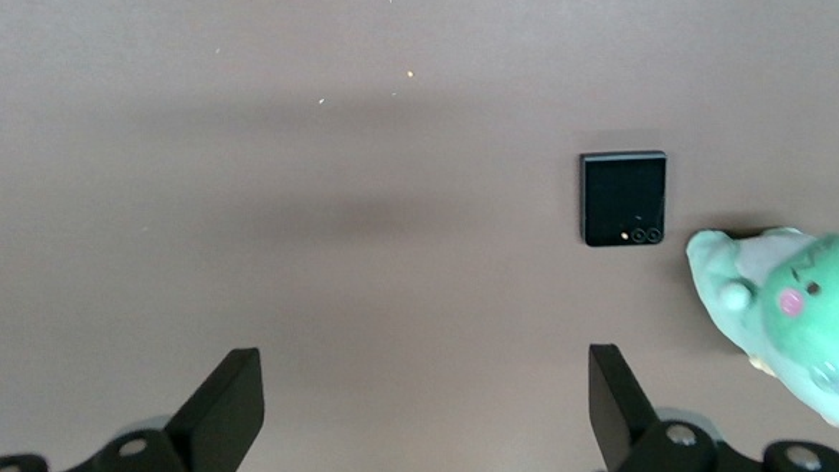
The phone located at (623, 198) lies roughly 0.36 meters from the fingertips.
